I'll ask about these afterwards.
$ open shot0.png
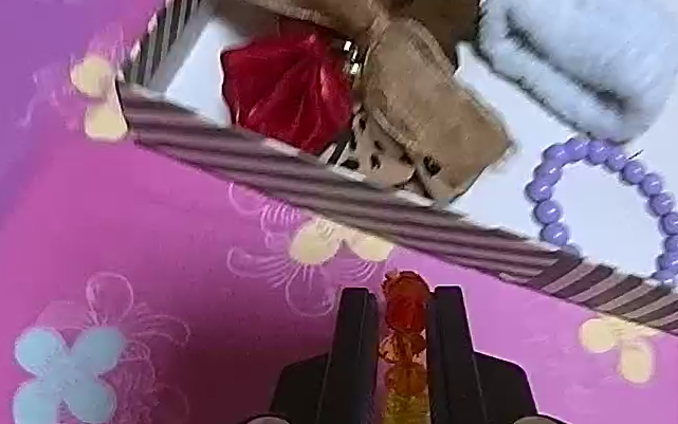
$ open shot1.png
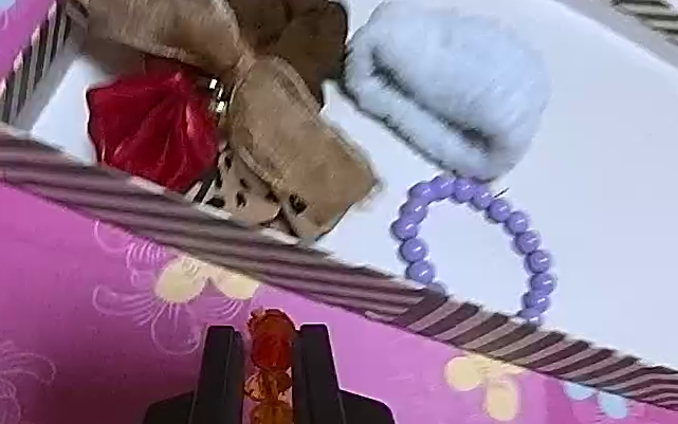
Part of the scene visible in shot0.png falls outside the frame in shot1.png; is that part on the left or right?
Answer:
left
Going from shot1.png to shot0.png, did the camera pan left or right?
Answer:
left
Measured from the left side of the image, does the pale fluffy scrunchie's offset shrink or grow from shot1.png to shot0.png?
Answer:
grow
